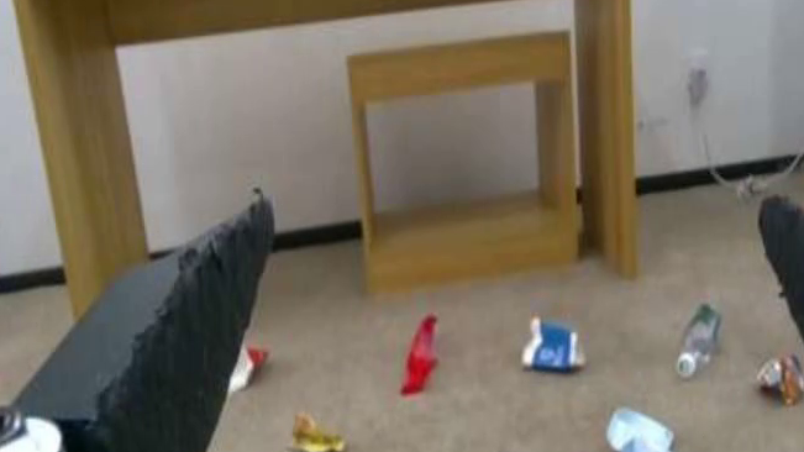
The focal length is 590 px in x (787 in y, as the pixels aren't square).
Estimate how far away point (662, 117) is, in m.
2.10
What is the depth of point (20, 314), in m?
1.72
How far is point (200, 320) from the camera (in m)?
0.08
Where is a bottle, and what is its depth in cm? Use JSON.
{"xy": [699, 345], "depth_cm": 110.7}
